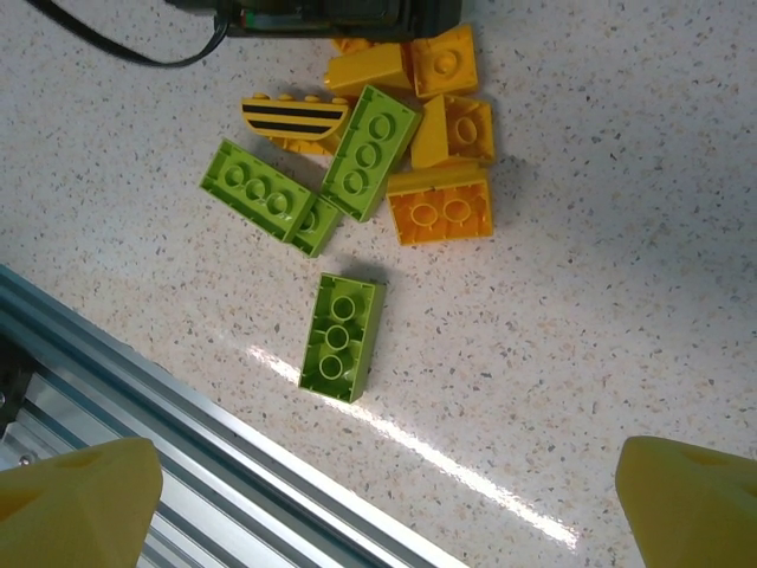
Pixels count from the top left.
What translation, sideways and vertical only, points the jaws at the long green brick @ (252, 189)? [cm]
Left 7.4cm, then up 0.7cm.
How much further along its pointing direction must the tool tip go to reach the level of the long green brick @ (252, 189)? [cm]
Roughly 18.9cm.
